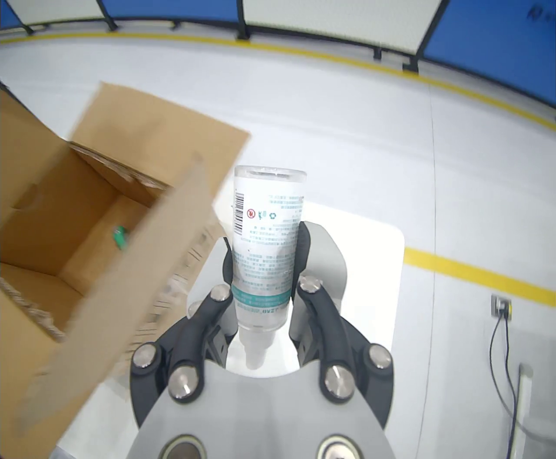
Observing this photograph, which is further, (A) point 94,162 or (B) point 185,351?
(A) point 94,162

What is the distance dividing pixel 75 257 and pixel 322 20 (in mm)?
2324

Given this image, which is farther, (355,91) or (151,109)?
(355,91)

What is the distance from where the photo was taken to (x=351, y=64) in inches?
68.71

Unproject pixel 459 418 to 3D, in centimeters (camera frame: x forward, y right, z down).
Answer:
(79.5, 75.0, 79.9)

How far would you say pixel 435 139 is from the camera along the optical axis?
144.0cm

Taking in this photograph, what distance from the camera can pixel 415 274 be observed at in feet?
3.437

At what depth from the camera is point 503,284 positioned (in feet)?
3.377

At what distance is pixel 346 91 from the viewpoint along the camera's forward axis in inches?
63.28

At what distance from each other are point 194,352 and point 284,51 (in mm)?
2367

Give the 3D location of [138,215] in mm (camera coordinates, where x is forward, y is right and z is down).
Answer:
(455, -307, -21)

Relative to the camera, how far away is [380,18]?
1546 millimetres

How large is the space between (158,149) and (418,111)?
1.905 meters

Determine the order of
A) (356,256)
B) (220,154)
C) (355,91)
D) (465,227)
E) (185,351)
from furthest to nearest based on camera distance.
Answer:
(355,91) → (465,227) → (356,256) → (220,154) → (185,351)

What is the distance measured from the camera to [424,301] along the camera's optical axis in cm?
99.4

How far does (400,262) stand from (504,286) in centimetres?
113.0

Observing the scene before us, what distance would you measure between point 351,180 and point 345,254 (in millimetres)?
987

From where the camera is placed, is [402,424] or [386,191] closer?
[402,424]

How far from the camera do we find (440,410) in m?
0.812

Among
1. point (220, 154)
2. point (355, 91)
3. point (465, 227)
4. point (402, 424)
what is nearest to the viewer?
point (220, 154)

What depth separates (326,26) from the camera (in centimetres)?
169.8

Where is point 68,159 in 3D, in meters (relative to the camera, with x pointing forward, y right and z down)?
(0.348, -0.372, -0.118)

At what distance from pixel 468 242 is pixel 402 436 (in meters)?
1.013
